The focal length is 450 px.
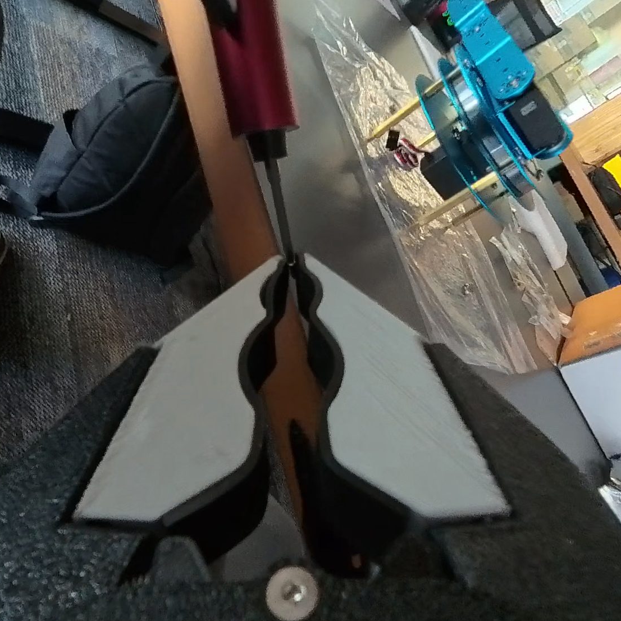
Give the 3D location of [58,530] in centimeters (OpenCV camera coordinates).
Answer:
(-3.5, 3.0, 6.1)

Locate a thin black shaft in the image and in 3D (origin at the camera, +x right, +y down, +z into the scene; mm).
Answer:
[277, 197], at (-10, -34, 135)

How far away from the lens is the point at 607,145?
2.444 metres

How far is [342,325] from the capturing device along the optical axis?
102 mm

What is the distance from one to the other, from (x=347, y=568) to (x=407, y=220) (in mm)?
227

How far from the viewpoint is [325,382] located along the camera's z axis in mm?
106

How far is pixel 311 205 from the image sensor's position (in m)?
0.227

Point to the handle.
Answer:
[255,40]

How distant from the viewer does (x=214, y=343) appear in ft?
0.314

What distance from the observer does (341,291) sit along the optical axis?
113 millimetres

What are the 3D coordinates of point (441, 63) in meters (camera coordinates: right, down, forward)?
(0.083, -0.159, 0.290)

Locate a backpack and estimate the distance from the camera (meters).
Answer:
(120, 163), 0.789 meters

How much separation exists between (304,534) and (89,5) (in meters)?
1.569

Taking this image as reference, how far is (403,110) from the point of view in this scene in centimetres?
30.4

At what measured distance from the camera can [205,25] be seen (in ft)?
0.741
